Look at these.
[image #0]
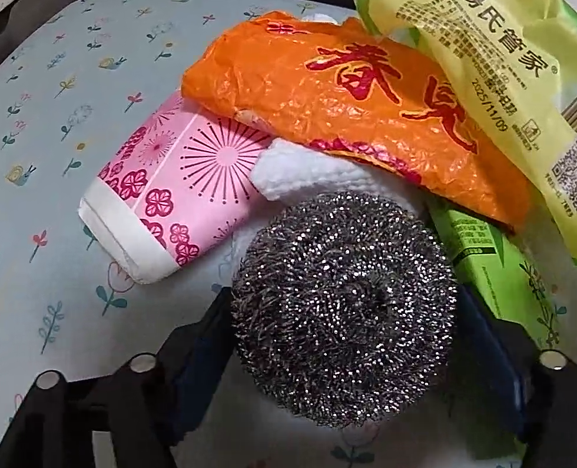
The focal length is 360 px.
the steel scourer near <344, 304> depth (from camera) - 4.0 in
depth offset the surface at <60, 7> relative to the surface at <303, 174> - 5.7 in
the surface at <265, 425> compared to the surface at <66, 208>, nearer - the surface at <265, 425>
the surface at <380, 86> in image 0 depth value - 4.7 in
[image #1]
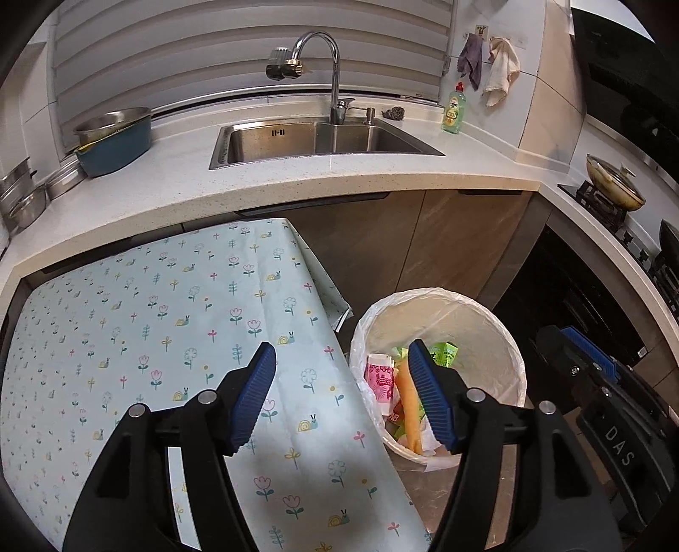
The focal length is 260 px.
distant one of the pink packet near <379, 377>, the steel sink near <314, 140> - the steel sink
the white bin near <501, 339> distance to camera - 12.7 in
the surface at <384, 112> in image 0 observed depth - 4.6 in
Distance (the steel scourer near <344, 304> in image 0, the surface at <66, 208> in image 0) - 5.4 in
